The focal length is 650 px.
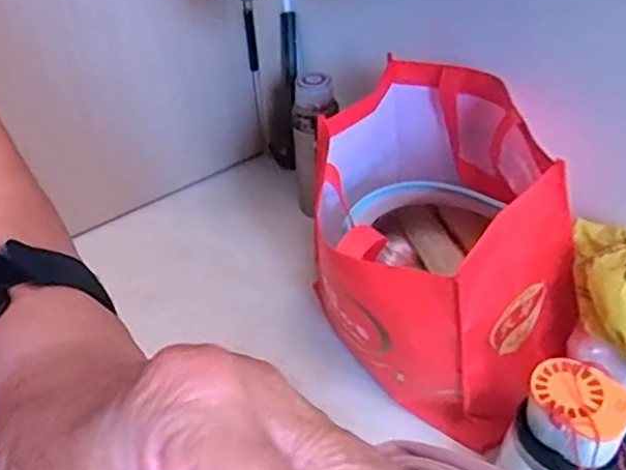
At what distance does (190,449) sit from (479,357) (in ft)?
1.74

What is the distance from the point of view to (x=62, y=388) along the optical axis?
0.567ft

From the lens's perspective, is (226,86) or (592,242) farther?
(226,86)

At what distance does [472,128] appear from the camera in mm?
788

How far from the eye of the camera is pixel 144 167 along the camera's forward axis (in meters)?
1.03

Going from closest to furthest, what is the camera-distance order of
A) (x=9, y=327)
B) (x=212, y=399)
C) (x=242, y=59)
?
(x=212, y=399)
(x=9, y=327)
(x=242, y=59)

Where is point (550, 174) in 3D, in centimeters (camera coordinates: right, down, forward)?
(19.8, -5.5, 60.4)

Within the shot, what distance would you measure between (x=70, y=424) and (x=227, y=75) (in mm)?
959

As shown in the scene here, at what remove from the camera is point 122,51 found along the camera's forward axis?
912mm

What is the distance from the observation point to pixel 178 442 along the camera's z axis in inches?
5.71

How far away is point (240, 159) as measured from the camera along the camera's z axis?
117.1 cm

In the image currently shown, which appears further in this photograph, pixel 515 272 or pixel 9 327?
pixel 515 272

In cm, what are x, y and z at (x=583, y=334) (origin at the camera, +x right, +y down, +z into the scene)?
(24.0, 8.8, 66.9)

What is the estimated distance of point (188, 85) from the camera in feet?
3.36

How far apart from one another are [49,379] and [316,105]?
80.0cm

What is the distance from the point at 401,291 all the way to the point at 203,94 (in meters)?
0.61

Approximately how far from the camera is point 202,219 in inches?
42.94

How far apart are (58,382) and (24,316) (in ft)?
0.13

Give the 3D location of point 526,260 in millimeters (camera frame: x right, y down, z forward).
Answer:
(186, 20, 642)

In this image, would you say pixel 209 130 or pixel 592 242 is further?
pixel 209 130

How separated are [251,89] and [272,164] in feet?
0.46

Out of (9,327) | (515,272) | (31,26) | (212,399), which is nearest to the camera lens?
(212,399)

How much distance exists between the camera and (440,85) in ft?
2.56
